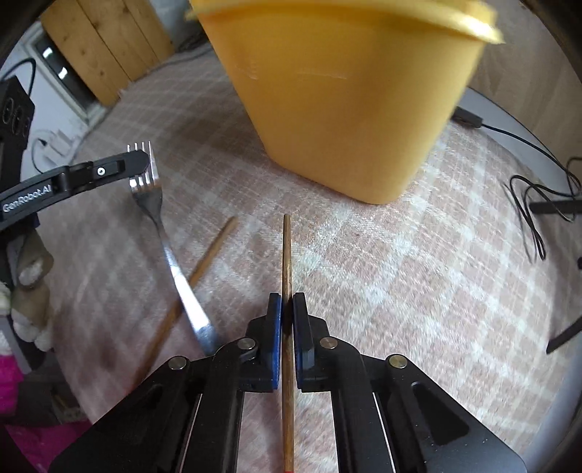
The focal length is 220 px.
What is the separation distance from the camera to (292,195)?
6.25 inches

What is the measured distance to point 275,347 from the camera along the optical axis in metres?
0.077

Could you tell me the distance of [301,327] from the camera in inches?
3.48

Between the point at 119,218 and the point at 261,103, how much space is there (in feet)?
0.624

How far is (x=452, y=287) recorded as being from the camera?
0.389ft

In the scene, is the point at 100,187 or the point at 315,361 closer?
the point at 315,361

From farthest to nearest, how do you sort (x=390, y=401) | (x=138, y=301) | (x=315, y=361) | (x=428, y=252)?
(x=138, y=301), (x=428, y=252), (x=315, y=361), (x=390, y=401)

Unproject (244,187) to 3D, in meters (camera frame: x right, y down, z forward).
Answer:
(-0.033, -0.042, 0.168)

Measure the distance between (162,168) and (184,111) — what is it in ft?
0.306

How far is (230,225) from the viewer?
0.522ft

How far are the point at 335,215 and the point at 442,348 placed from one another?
0.118 meters

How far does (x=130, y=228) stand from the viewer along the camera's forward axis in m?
0.178

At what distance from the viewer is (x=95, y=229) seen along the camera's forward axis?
191 mm

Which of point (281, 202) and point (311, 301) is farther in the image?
point (281, 202)

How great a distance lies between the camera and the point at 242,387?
0.207 ft

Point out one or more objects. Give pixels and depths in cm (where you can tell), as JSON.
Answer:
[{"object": "chopstick", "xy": [286, 255], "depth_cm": 13.5}, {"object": "yellow tub", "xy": [346, 91]}]

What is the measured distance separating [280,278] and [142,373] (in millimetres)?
143

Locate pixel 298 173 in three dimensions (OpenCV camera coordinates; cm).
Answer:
(0.8, -4.8, 15.4)
